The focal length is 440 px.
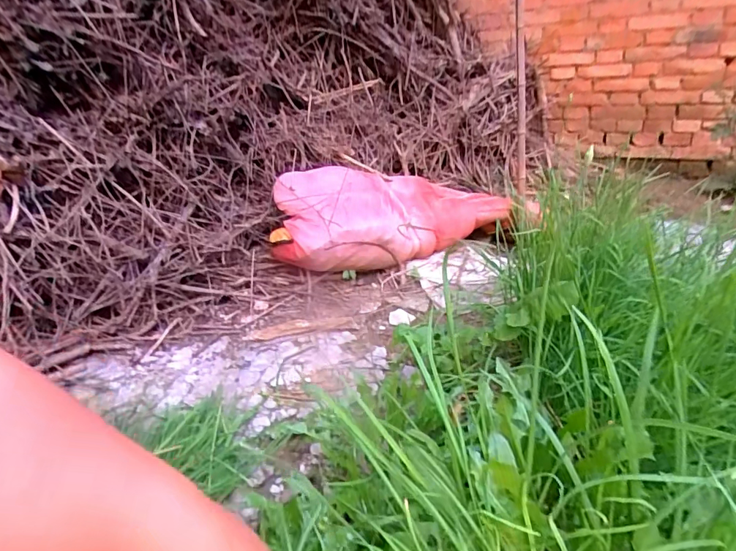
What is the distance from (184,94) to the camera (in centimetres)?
118.8

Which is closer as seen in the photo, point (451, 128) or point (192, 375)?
point (192, 375)

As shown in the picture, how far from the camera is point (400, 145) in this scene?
1488mm

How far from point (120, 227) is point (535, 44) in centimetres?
151.0

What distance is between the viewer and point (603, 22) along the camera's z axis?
1.668 m

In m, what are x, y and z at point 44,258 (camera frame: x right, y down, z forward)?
(-0.692, -0.037, 0.950)

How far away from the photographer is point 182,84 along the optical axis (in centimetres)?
114.4

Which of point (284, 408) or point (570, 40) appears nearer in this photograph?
point (284, 408)

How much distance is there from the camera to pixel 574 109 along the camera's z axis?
6.177 ft

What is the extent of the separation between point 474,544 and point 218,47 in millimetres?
1482

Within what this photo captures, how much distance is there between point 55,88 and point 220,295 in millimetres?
666

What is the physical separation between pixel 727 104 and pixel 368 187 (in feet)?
4.645

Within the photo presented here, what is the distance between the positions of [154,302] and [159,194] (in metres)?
0.301

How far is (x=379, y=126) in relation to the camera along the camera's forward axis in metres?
1.447

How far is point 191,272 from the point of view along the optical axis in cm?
109.2

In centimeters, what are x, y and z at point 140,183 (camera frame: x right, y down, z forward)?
(-55.4, -22.3, 107.8)

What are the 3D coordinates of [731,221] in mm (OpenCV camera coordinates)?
(1378, -206, 1679)

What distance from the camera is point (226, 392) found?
83.5cm

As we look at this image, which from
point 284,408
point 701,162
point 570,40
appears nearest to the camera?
point 284,408

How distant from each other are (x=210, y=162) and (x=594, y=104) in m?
1.586

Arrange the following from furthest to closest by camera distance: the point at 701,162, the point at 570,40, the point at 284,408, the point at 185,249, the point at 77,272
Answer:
the point at 701,162 > the point at 570,40 > the point at 185,249 > the point at 77,272 > the point at 284,408

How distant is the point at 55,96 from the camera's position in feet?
3.547

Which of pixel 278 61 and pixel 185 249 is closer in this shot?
pixel 185 249
